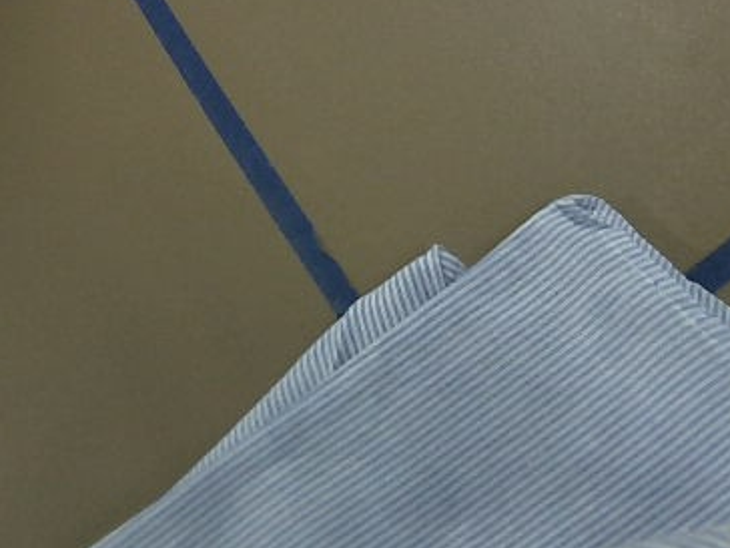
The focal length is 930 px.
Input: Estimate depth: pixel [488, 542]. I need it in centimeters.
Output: Approx. 25.7 cm.
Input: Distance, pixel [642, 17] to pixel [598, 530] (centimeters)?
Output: Approx. 15.8 cm.
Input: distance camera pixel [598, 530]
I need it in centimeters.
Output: Approx. 24.2 cm.
